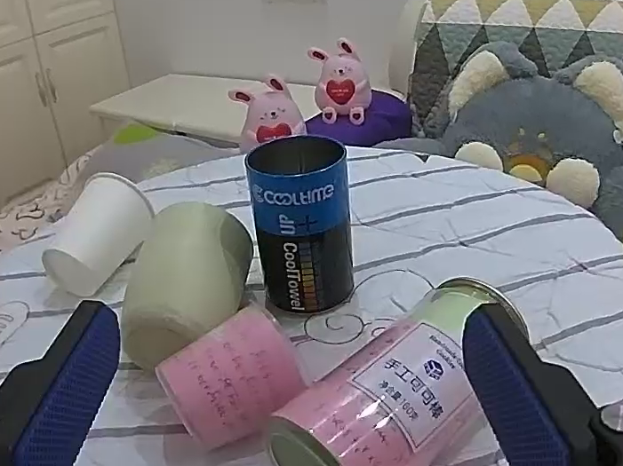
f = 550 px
1. If a fog effect that thickens with distance were added to this image, which of the white paper cup seen at x=113, y=216 or the pink cup seen at x=232, y=375 would stay more clearly visible?
the pink cup
2. If you numbered the blue can seen at x=286, y=203 and the white paper cup seen at x=113, y=216 from right to left, which would get number 1: the blue can seen at x=286, y=203 or the white paper cup seen at x=113, y=216?
the blue can
3. Going to the pink-labelled can seen at x=360, y=436 after the pink cup seen at x=232, y=375, would the gripper head right or left?
right
4. A bar sliding in from the left side of the image would reach which one last, the pink cup seen at x=232, y=375 or the pink-labelled can seen at x=360, y=436?
the pink-labelled can
5. When the white paper cup seen at x=113, y=216 is pulled away from the blue can seen at x=286, y=203, which side of the white paper cup seen at x=113, y=216 goes first, left or right?
left
